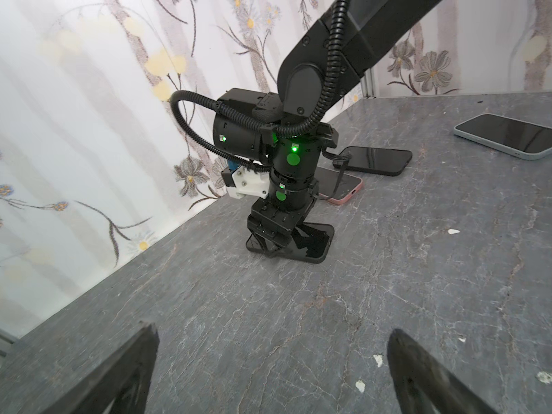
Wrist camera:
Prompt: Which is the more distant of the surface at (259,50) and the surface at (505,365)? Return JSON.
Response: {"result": "surface at (259,50)"}

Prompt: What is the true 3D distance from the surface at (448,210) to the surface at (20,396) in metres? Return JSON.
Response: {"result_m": 0.710}

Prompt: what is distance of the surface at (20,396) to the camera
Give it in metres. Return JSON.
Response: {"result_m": 0.361}

